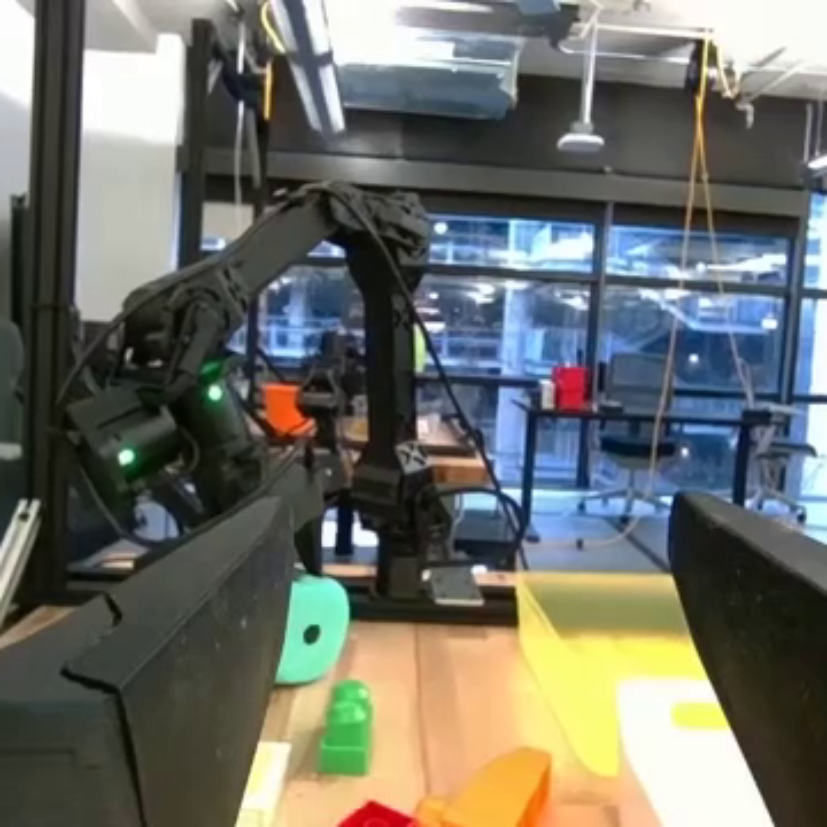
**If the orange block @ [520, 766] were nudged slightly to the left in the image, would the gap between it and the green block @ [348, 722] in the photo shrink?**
yes

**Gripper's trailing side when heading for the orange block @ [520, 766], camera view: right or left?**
left

